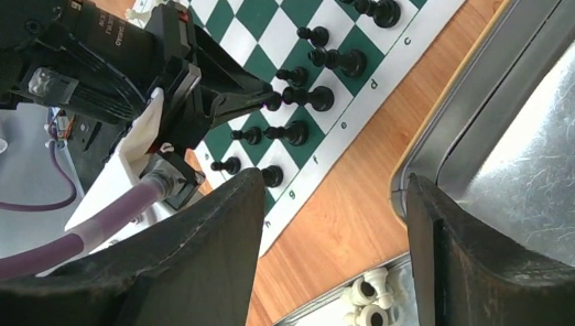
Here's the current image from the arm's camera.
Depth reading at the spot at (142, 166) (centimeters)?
Its depth is about 20.9 centimeters.

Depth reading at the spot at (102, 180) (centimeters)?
Its depth is about 21.2 centimeters.

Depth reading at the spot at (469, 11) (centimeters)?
Its depth is about 26.2 centimeters.

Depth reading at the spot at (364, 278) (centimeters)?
Its depth is about 31.0 centimeters.

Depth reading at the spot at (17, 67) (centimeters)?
Its depth is about 22.9 centimeters.

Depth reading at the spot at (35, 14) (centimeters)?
Its depth is about 16.8 centimeters.

